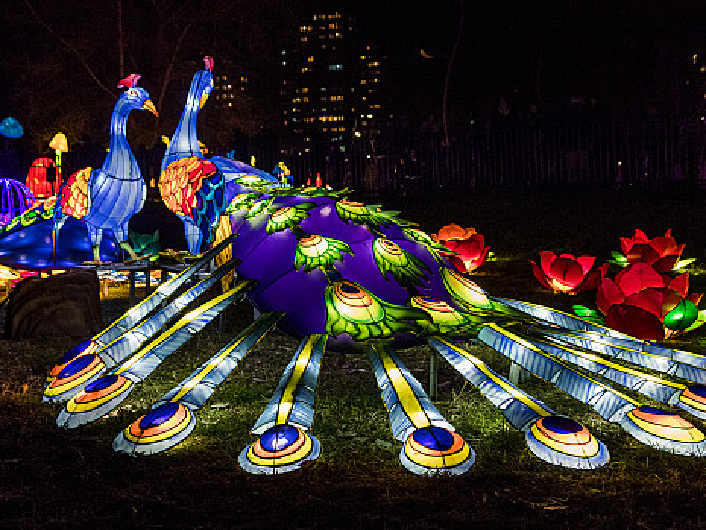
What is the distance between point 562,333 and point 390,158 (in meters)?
11.2

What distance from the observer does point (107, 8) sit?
19.1m

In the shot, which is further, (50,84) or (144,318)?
(50,84)

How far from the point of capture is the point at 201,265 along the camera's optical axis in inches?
177

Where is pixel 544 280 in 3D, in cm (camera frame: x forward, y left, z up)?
(690, -175, -14)

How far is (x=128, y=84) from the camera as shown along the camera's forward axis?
6615 mm

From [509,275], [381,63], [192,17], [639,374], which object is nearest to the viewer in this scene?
[639,374]

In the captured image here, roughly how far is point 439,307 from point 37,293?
4121mm

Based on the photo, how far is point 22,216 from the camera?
29.4 feet

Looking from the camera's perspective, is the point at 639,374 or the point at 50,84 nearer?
the point at 639,374

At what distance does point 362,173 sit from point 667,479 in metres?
12.6

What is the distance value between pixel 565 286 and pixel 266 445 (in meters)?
4.44

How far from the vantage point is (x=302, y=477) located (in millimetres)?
3187

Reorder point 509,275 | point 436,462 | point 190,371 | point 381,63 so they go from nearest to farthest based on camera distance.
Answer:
point 436,462 < point 190,371 < point 509,275 < point 381,63

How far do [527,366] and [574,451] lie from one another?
0.62 meters

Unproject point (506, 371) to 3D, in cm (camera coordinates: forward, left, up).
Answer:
(505, -103, -71)

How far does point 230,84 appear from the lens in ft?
74.6

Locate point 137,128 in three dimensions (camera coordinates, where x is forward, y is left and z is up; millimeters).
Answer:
(21296, 6133, 3886)

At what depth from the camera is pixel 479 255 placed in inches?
322

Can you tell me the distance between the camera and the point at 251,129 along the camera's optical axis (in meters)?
22.8

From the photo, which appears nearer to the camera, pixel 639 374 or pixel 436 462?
pixel 436 462

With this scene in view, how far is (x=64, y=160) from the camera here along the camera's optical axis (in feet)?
58.4

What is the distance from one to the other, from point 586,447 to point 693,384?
91 centimetres
